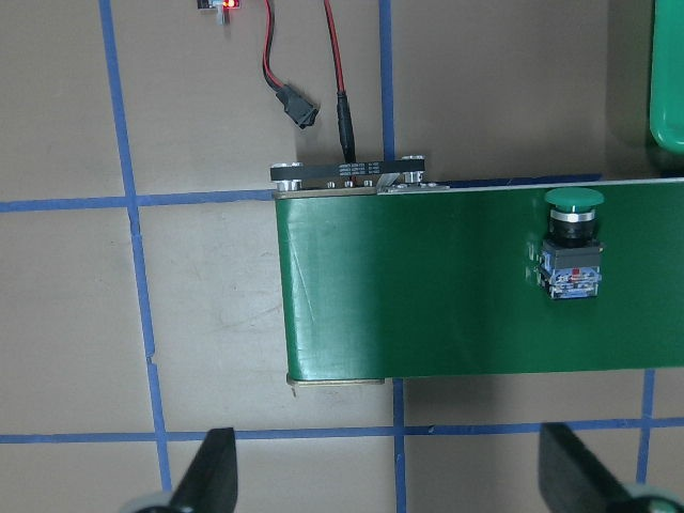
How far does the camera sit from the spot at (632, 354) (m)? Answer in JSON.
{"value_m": 0.395}
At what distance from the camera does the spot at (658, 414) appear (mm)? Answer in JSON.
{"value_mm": 481}
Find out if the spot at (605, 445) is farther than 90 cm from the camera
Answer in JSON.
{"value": false}
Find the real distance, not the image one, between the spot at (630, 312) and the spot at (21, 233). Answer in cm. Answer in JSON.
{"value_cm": 54.1}
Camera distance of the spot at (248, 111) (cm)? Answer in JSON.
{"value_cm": 43.9}
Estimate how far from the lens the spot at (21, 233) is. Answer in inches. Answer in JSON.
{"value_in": 18.4}
